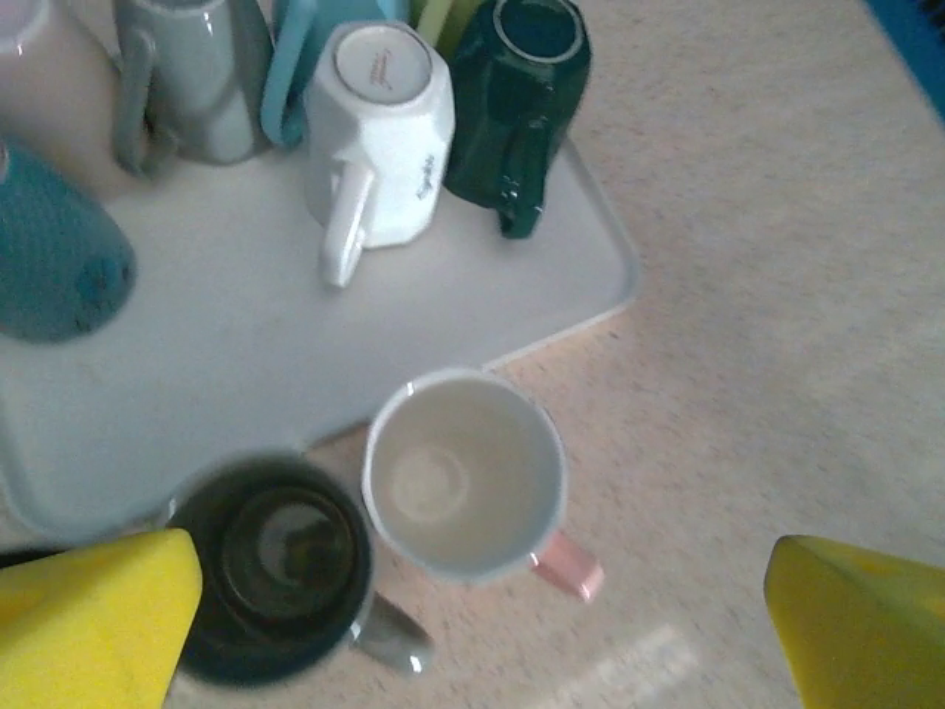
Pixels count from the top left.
<question>If I'm looking into the lens and want the white mug at (378, 95) moved next to the dark green mug at (520, 65), do I move it to my left or right?</question>
<answer>left</answer>
<question>If this photo were flipped top-to-bottom, would the dark green mug at (520, 65) appear to the right or left of the white mug at (378, 95)?</question>
<answer>right</answer>
